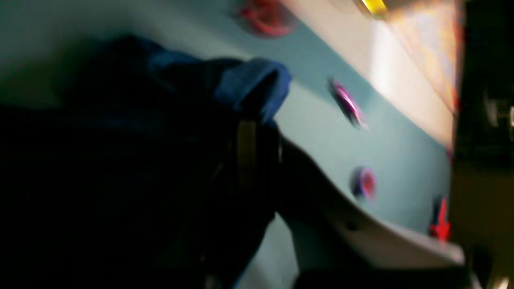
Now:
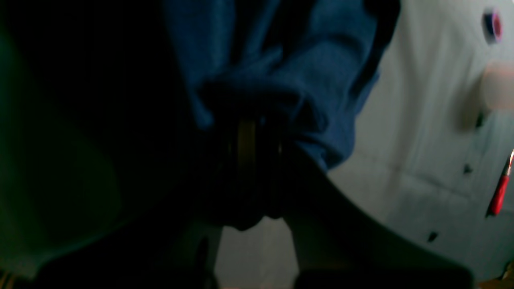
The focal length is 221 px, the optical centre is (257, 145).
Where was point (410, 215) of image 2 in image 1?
out of view
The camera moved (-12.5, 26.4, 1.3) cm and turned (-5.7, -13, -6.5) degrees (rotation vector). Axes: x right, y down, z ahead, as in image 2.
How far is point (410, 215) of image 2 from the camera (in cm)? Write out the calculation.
Match in image 1: out of view, so can't triangulate
Estimated depth: about 30.0 cm
